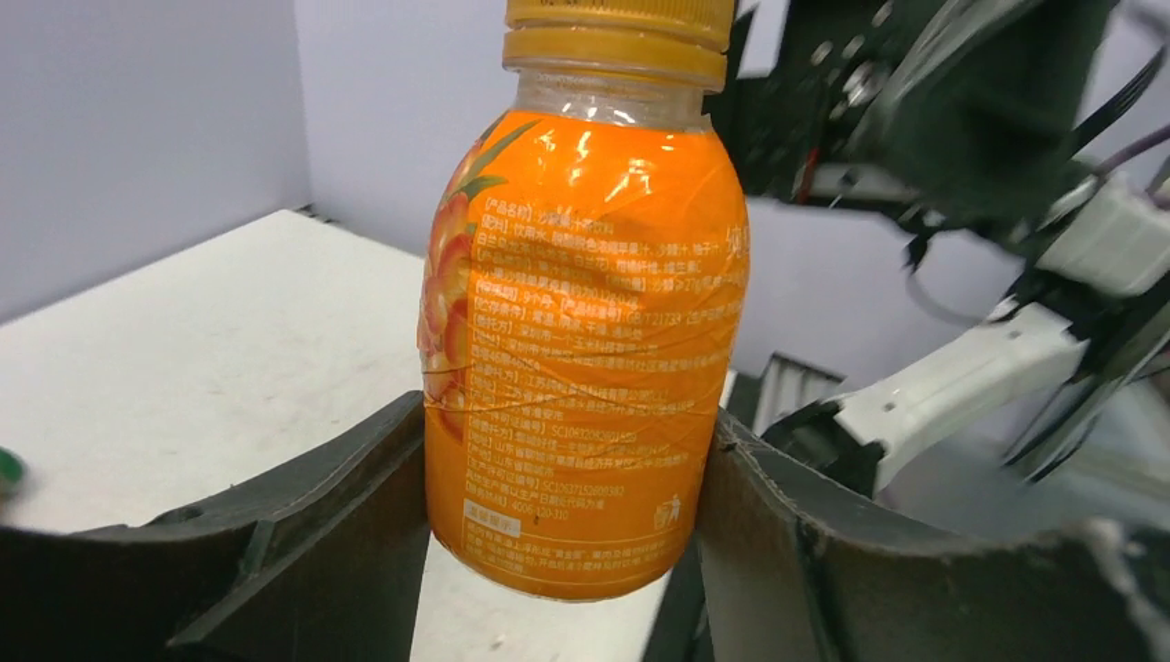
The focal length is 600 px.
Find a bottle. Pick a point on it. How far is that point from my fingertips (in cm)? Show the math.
Where the fingertips would meet: pixel (561, 406), depth ≈ 14.9 cm
Bottle: pixel (587, 283), depth ≈ 9.3 cm
Forward = object depth - fingertip depth = 9.3 - 14.9 = -5.6 cm
Right of the fingertips ≈ 0.6 cm
Down from the fingertips ≈ -2.5 cm
Distance = √(forward² + right² + down²) = √((-5.6)² + 0.6² + (-2.5)²) = 6.2 cm
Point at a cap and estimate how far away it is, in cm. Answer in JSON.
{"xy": [643, 37], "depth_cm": 8.9}
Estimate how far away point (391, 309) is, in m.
0.730
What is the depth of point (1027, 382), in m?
0.453
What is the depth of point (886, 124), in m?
0.128
